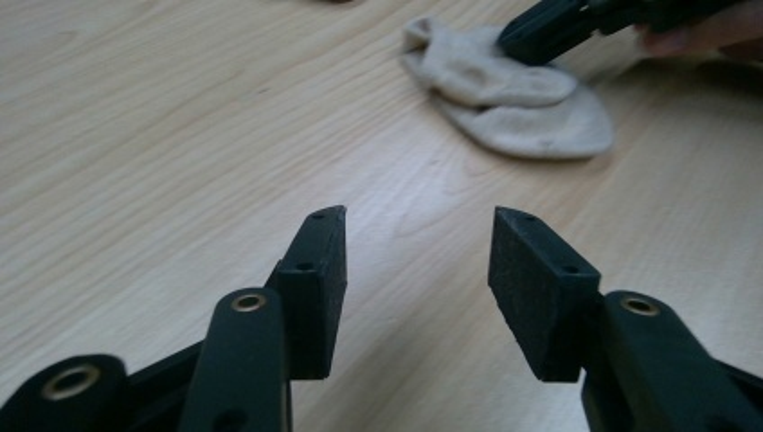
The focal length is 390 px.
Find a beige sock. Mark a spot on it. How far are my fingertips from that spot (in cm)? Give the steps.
Where the fingertips would meet: at (417, 238), depth ~ 11.2 cm
Beige sock: at (520, 107), depth ~ 18.5 cm
Ahead = object depth - fingertip depth = 18.5 - 11.2 = 7.3 cm
Right of the fingertips ~ 5.7 cm
Down from the fingertips ~ -5.8 cm
Total distance = sqrt(ahead**2 + right**2 + down**2) = sqrt(7.3**2 + 5.7**2 + (-5.8)**2) = 10.9 cm
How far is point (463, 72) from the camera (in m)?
0.195
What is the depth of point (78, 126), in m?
0.180
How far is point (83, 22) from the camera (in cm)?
22.6
